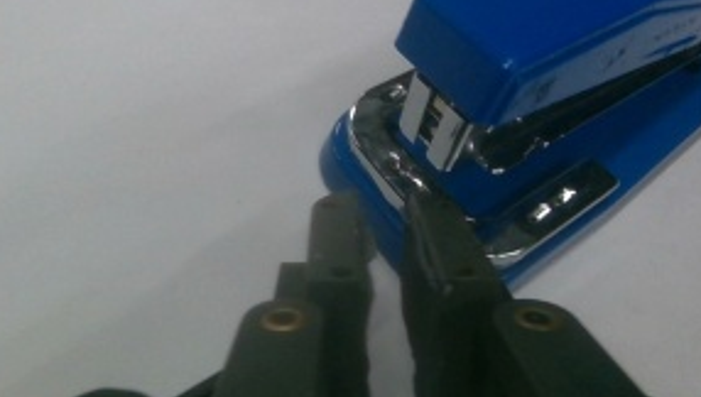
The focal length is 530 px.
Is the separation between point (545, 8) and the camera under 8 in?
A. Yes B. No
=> A.
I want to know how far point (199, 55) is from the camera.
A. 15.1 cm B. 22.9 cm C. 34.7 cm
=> A.
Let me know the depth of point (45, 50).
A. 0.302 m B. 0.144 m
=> B.
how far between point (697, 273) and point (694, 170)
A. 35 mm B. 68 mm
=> A.
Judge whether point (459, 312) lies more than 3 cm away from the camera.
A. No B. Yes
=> B.
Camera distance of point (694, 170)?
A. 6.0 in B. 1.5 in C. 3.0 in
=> A.
